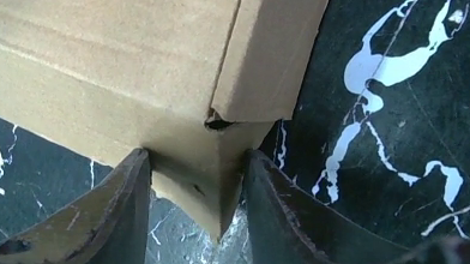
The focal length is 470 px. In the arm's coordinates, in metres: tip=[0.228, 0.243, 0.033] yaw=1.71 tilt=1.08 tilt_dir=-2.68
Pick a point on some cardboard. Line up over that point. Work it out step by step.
Cardboard: pixel (156, 21)
Going straight down, the gripper lands at: (199, 164)
Offset right in the picture ≈ 0.006 m, after correcting for the viewing angle (in raw pixels, the point is left of the landing spot)
Offset up in the picture ≈ 0.038 m
Picture right, in the arm's axes = (cos(yaw), sin(yaw)) = (cos(1.71), sin(1.71)) = (-0.139, 0.990)
Picture up, in the arm's axes = (-sin(yaw), cos(yaw)) = (-0.990, -0.139)
Move = offset right · picture right + offset up · picture up = 0.006 · (-0.139, 0.990) + 0.038 · (-0.990, -0.139) = (-0.038, 0.001) m
New position = tip + move = (0.228, 0.243) + (-0.038, 0.001) = (0.190, 0.244) m
Length of the move = √((-0.038)² + 0.001²) = 0.038 m
Lined up before moving (within 0.02 m)? 0.038 ≥ 0.02, so no
